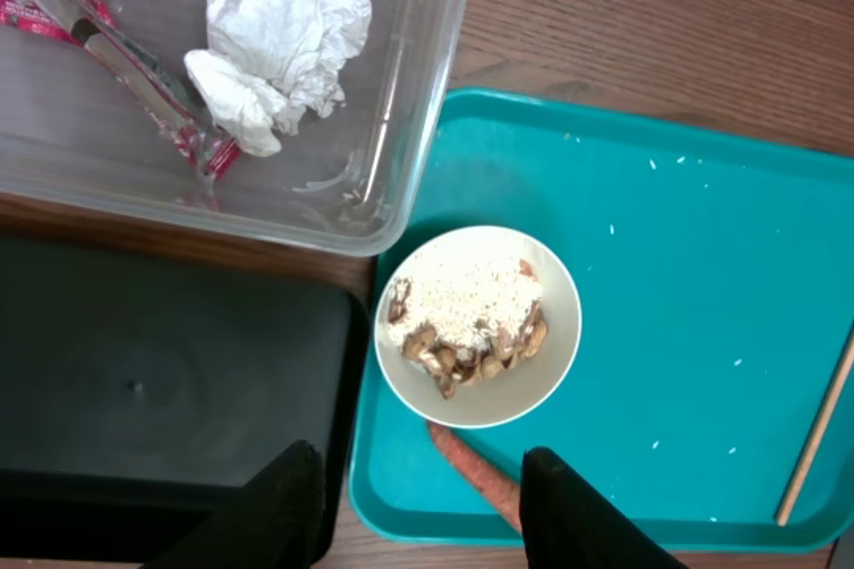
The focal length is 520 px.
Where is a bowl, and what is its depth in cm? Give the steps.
Location: (494, 402)
Endpoints: (374, 327), (581, 327)
Apparent size = 581 − 374 = 207 px
Real size ≈ 12.2 cm
Distance from the camera = focal length × real size / apparent size = 520 × 12.2 / 207 = 30.6 cm
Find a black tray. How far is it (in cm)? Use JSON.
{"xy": [125, 372], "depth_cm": 31.0}
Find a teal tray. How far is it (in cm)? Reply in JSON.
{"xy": [715, 231], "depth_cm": 34.9}
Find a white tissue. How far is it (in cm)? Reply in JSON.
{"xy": [283, 41], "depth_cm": 24.9}
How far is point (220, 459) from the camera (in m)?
0.332
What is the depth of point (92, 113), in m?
0.276
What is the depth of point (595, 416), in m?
0.368
